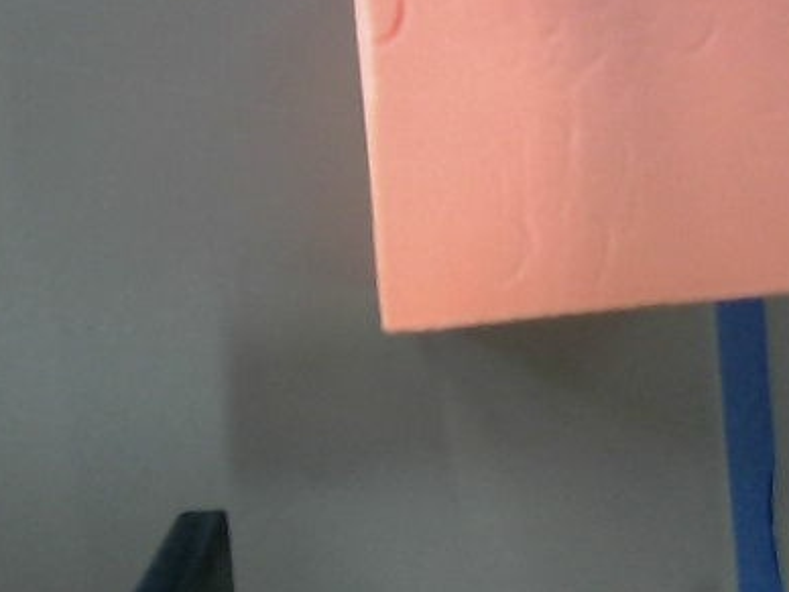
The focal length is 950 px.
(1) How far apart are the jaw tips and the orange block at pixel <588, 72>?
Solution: 7.7 cm
